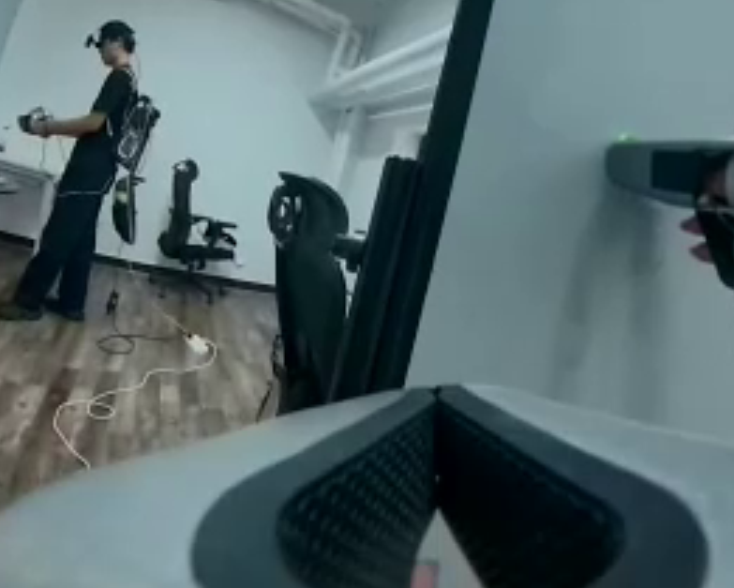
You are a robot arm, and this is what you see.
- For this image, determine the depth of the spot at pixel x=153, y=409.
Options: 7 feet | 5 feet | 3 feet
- 7 feet
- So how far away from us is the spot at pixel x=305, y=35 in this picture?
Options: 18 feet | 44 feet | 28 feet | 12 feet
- 12 feet
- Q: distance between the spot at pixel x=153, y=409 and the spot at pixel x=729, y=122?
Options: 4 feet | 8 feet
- 8 feet
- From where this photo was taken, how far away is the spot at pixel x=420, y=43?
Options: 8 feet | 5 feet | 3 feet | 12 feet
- 8 feet
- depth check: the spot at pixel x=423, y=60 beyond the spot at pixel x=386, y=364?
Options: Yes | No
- Yes
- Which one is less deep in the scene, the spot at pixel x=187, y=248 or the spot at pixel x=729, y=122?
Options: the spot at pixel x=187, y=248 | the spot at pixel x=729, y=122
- the spot at pixel x=729, y=122
